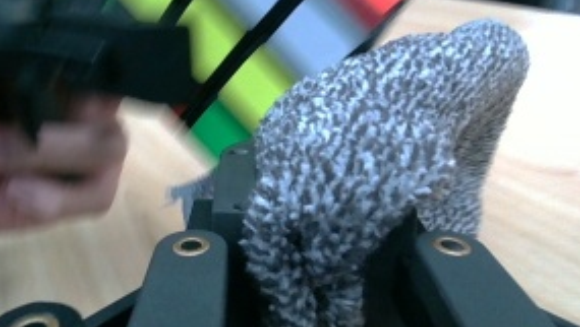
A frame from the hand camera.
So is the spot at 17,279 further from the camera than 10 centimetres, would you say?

yes

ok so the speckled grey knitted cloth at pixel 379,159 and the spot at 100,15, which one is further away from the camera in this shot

spot at 100,15

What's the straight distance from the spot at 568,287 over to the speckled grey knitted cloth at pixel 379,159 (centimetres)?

19.7

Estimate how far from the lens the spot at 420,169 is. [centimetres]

7.5

